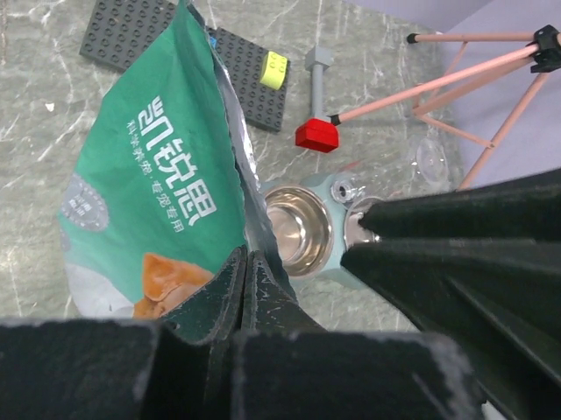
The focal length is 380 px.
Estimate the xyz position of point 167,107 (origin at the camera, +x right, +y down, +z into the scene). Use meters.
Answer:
(-0.046, -0.042, 0.154)

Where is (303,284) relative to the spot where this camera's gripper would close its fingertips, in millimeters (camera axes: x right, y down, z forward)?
(47, 95, 426)

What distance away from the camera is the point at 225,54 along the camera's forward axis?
55.5 cm

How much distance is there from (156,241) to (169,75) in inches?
3.11

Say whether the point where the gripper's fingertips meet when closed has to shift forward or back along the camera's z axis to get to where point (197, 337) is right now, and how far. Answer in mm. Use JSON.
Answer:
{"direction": "back", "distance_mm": 82}

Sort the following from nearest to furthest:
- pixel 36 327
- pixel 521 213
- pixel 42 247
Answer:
pixel 36 327 < pixel 521 213 < pixel 42 247

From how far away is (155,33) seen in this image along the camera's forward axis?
507 millimetres

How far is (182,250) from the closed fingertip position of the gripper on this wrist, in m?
0.046

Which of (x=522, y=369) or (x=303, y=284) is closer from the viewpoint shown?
(x=522, y=369)

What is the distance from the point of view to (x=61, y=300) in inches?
16.16

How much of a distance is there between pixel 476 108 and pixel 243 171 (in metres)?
0.861

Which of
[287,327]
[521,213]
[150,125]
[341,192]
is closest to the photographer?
[287,327]

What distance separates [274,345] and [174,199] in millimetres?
142

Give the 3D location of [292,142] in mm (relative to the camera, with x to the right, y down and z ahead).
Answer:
(18, -110, 614)

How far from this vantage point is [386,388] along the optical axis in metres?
0.031

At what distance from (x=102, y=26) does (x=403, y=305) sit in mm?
506

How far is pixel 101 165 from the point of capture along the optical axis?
177 mm

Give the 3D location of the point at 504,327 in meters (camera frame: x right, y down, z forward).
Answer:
(0.066, 0.035, 0.114)

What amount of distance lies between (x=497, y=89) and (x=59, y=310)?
2.917 feet

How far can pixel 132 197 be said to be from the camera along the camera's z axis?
17.6cm

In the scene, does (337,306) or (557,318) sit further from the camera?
(337,306)

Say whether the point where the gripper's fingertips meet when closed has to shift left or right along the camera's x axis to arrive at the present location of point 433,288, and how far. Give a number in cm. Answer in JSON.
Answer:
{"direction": "right", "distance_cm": 6.2}

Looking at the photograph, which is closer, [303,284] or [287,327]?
[287,327]

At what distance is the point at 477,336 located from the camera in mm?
125

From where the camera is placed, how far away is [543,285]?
0.105 metres

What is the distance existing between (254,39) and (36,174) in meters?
0.387

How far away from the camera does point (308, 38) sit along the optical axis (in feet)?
2.214
